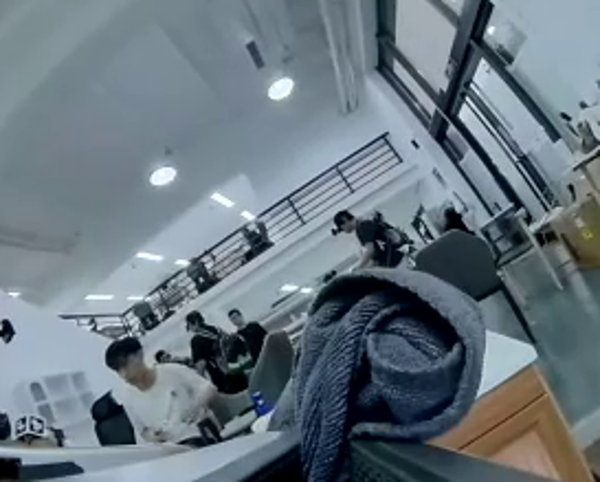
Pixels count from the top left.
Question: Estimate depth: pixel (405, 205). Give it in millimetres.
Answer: About 6175mm.

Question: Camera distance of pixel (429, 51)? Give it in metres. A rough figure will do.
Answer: About 4.41m.

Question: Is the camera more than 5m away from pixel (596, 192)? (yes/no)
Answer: No.

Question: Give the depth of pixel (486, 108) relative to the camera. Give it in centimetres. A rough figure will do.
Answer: About 394cm.

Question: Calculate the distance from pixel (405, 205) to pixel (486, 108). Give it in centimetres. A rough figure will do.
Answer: About 254cm.

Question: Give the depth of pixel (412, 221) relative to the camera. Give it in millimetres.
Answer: About 6130mm.

